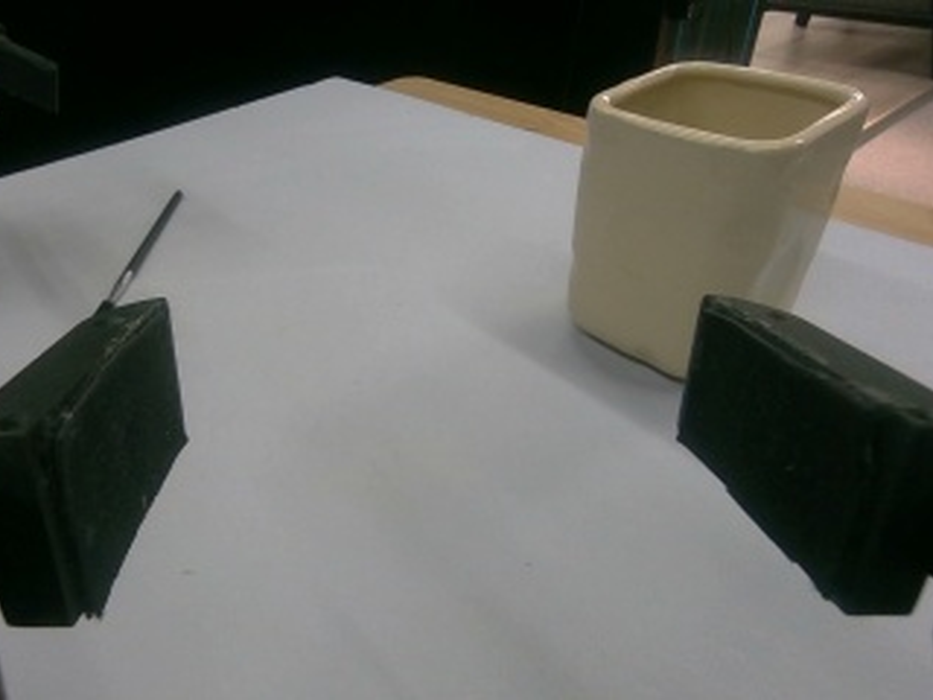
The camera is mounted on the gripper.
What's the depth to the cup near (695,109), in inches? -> 11.1 in
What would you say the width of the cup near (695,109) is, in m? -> 0.097 m
